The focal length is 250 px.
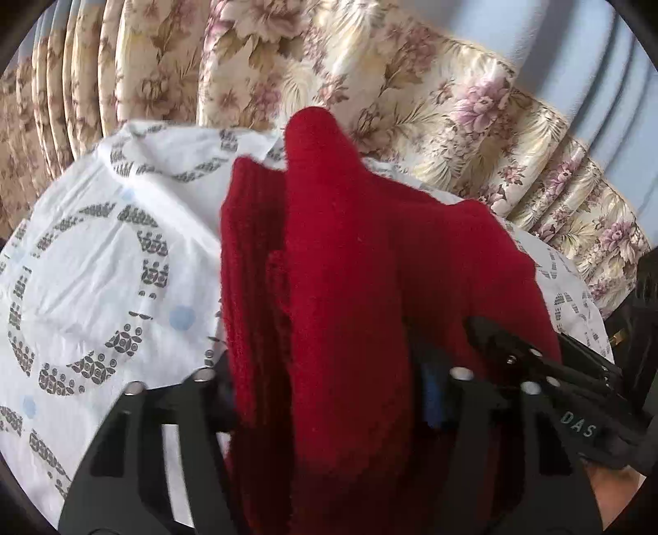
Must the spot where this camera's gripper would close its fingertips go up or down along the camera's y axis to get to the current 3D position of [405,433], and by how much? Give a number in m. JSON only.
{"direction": "down", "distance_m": 0.023}

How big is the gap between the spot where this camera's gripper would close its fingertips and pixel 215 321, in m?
0.07

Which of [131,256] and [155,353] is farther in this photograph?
[131,256]

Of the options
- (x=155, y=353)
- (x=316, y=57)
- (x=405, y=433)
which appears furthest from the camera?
(x=316, y=57)

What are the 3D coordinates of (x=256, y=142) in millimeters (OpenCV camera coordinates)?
(-90, -152, 286)

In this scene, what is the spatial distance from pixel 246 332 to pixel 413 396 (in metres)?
0.06

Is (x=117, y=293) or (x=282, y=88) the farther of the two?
(x=282, y=88)

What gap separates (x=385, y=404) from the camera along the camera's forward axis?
7.2 cm

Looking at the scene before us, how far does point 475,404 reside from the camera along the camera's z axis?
0.06m

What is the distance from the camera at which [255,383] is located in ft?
0.25

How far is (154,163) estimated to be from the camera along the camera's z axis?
0.21 metres

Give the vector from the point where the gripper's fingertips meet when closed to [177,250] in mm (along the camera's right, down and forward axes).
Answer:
(-111, -44, 33)

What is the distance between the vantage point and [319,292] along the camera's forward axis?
3.21 inches

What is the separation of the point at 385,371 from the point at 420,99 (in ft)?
1.63

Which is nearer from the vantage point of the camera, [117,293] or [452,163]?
[117,293]

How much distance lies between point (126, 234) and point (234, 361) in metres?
0.16

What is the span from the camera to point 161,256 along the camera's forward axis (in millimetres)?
156

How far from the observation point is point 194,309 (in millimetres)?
142

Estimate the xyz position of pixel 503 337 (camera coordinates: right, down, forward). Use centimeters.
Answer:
(8.9, 3.8, 10.4)

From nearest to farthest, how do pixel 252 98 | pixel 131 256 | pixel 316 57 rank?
1. pixel 131 256
2. pixel 316 57
3. pixel 252 98

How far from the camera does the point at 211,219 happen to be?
0.19m

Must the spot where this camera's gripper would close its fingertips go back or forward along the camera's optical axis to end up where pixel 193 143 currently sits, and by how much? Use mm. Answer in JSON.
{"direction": "forward", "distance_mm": 123}

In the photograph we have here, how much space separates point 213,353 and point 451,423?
0.412ft

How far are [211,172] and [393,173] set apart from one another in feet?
0.73

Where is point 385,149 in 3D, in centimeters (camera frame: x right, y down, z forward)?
(12.0, -24.3, 49.2)

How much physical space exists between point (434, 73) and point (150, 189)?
0.48 metres

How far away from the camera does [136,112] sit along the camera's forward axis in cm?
32.9
